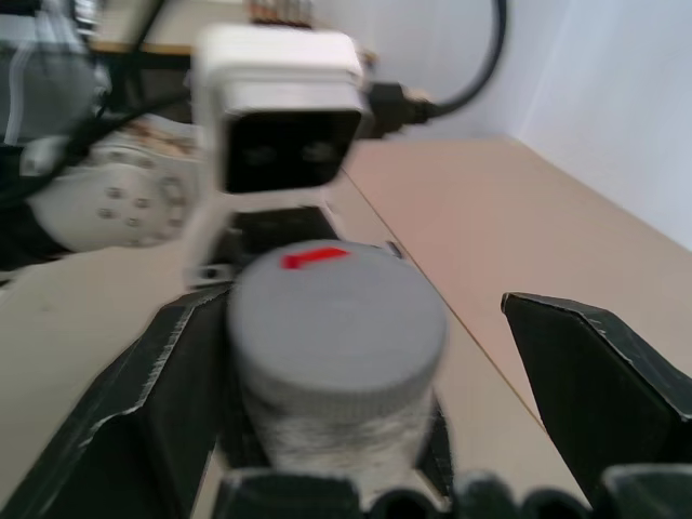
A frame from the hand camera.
Depth estimate for the lid at (336, 316), please.
[a] 25.5 centimetres [b] 8.7 centimetres [c] 14.9 centimetres
-> [b] 8.7 centimetres
Of the spot at (107, 220) and the spot at (341, 79), which sits deeper in the scene?
[a] the spot at (341, 79) [b] the spot at (107, 220)
-> [b] the spot at (107, 220)
If I'm looking through this camera, how far away is the spot at (266, 100)?
[a] 10.5 centimetres [b] 6.0 centimetres
-> [a] 10.5 centimetres
Estimate how far the lid at (336, 316) lies from the spot at (307, 324) in the physical scene. Give it in centimeters.
-> 0.6 centimetres.
Which one is farther, camera-wise: the spot at (333, 122) or the spot at (307, 324)?
[a] the spot at (333, 122) [b] the spot at (307, 324)
-> [a] the spot at (333, 122)
how far between the spot at (341, 79) and the spot at (319, 384)
[a] 14.9 centimetres [b] 8.1 centimetres
-> [b] 8.1 centimetres
